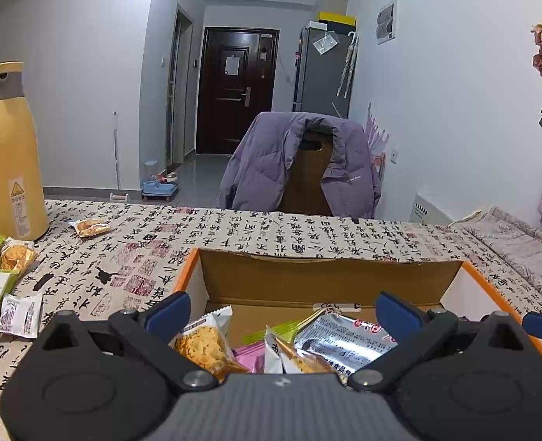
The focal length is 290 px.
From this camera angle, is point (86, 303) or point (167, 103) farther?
point (167, 103)

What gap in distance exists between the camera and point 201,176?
11.147 feet

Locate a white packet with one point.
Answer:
(18, 315)

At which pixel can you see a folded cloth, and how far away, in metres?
[520, 251], 0.475 metres

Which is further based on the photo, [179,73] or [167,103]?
[179,73]

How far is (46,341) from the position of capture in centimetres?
6.4

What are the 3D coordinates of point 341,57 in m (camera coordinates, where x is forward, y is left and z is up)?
(2.560, -0.693, 1.646)

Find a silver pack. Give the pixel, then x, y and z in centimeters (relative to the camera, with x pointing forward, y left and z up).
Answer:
(345, 342), at (22.3, -6.1, -10.2)

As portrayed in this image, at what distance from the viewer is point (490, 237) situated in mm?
544

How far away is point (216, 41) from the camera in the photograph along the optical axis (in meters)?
3.880

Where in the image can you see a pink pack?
(249, 356)

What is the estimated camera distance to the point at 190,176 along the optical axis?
3350mm

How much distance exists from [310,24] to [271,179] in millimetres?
2301

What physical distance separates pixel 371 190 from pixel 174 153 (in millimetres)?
3106

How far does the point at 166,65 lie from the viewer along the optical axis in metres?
2.772

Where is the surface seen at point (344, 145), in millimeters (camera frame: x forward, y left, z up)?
(1030, -271, 279)

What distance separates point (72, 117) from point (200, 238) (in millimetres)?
2715

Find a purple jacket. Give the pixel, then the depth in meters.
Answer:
[263,158], 1.076 meters

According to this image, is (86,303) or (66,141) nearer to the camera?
(86,303)

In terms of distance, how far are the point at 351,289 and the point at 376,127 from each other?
2.058 metres

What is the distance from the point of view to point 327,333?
23.7cm

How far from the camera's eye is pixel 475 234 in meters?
0.573

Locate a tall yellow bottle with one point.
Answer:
[8, 157]
